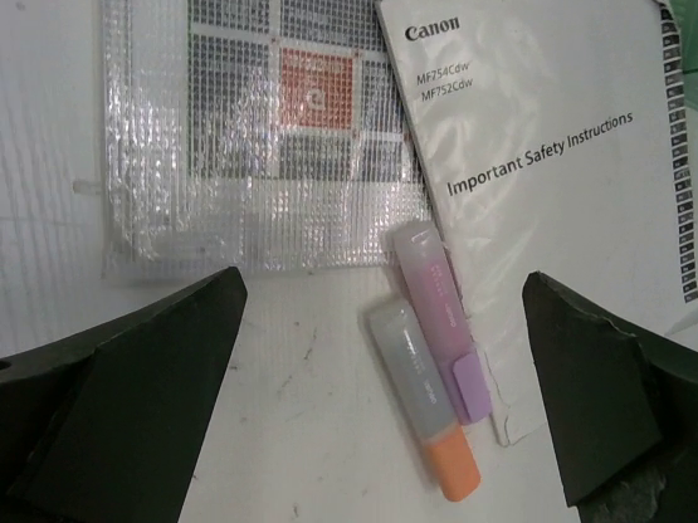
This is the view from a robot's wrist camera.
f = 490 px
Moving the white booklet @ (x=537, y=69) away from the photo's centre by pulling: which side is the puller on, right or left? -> right
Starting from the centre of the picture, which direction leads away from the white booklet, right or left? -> left
